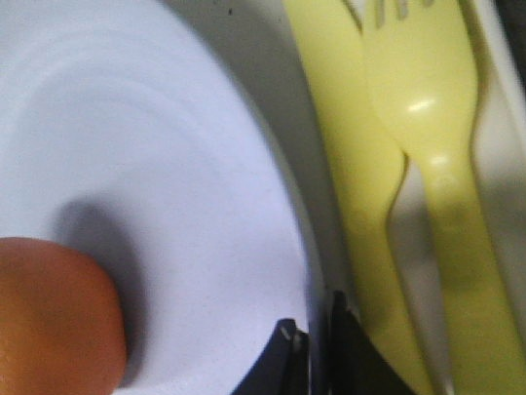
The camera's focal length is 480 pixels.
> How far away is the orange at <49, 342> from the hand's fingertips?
~8.5 centimetres
